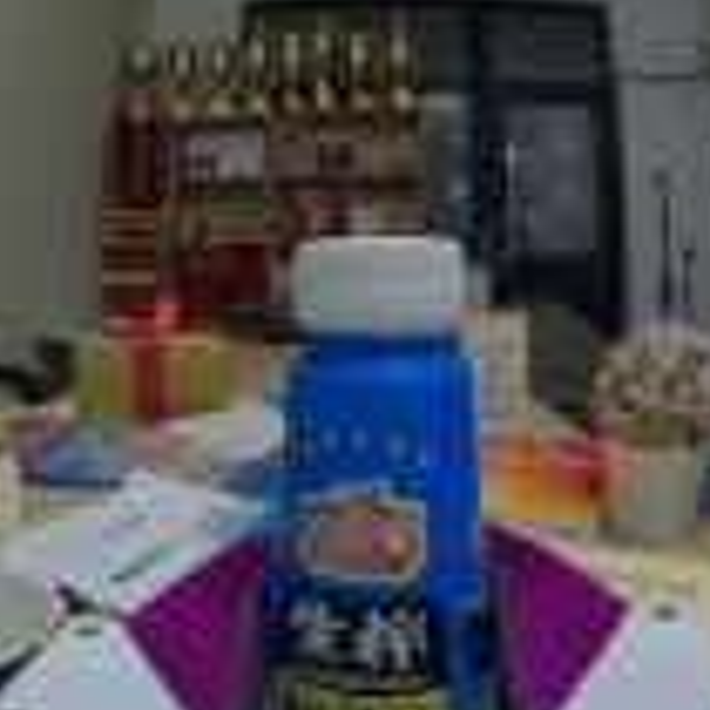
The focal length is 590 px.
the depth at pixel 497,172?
3.258 m
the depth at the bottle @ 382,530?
0.101 m
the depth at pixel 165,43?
3.142 m
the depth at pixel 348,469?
0.103 m
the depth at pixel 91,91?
2.736 m
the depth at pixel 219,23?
3.130 m
